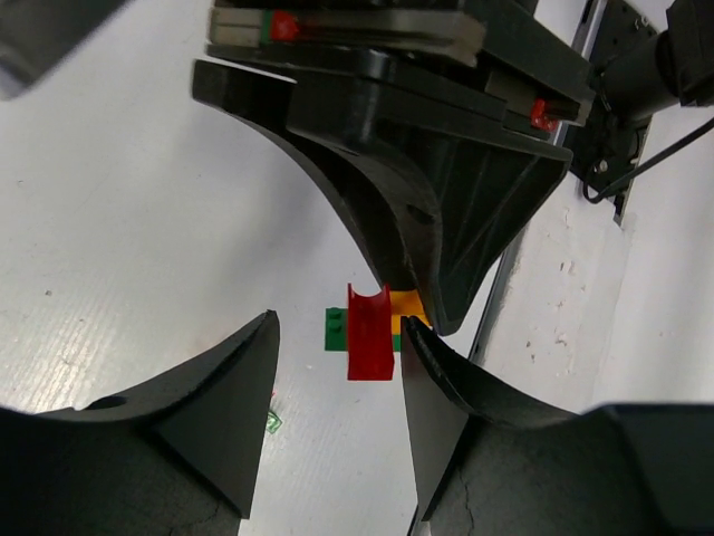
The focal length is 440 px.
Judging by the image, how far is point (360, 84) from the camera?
73 millimetres

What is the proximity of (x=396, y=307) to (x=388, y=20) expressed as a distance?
0.374ft

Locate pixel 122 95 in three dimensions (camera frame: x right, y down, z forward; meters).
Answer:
(-0.144, -0.108, 0.267)

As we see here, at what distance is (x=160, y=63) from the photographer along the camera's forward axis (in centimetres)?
27.6

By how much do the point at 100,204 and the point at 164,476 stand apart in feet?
0.794

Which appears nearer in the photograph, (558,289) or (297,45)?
(297,45)

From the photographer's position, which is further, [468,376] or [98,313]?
[98,313]

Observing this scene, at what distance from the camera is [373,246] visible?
160mm

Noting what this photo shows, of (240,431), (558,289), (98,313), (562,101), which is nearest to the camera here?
(240,431)

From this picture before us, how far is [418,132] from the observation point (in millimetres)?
99

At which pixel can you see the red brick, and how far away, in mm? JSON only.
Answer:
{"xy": [368, 336], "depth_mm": 155}

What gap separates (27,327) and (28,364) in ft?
0.067

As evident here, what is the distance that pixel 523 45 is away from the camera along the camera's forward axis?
0.310 ft

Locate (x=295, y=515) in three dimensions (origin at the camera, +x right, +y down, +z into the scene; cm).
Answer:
(-4.0, 16.3, 28.9)

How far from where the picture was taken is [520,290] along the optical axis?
0.367 metres

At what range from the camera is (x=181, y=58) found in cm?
28.2

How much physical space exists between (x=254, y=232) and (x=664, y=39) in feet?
1.180

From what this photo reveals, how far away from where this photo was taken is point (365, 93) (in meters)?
0.073
